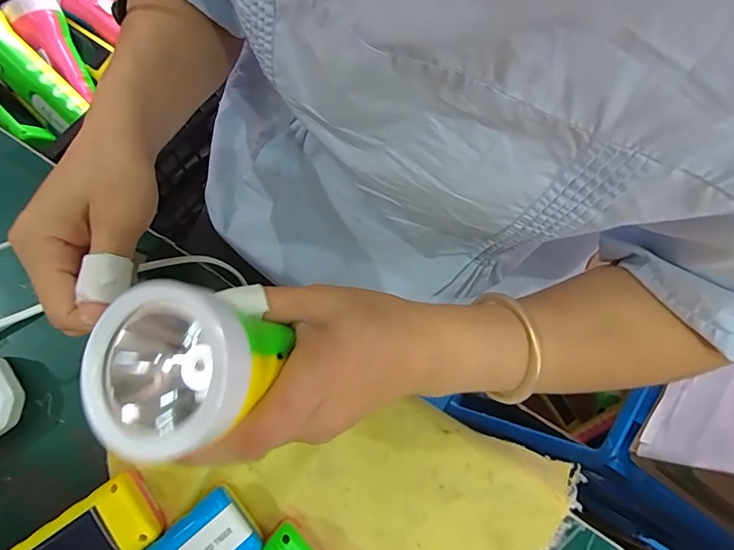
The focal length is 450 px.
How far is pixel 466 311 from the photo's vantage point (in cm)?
24.3

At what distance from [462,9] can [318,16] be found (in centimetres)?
7.6

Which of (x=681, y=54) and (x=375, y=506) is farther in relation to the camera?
(x=375, y=506)

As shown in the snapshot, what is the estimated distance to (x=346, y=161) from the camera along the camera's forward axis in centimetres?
29.2

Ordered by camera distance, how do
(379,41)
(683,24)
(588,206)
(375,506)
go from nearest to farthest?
(683,24) → (379,41) → (588,206) → (375,506)

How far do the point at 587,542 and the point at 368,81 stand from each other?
305 mm

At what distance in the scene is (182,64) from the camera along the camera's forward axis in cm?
29.5

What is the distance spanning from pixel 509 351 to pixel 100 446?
253mm

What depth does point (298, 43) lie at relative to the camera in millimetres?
229

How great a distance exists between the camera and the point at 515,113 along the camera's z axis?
0.20 metres

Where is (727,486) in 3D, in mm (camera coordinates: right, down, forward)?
(286, 169, 395)

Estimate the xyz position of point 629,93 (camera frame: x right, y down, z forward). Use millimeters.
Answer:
(94, -65, 174)

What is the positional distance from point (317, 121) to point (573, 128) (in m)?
0.15

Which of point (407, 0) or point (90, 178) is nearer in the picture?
point (407, 0)

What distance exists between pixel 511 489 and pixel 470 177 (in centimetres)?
19.8

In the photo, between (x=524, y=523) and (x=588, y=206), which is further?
(x=524, y=523)

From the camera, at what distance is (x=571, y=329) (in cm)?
25.4

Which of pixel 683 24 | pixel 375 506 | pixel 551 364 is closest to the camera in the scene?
pixel 683 24

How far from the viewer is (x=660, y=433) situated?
47.2 centimetres

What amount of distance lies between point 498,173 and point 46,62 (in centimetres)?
48.2

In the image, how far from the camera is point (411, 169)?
10.47 inches

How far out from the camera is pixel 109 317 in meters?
0.14

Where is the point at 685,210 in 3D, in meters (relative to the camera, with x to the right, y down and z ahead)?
(0.129, -0.026, 0.201)
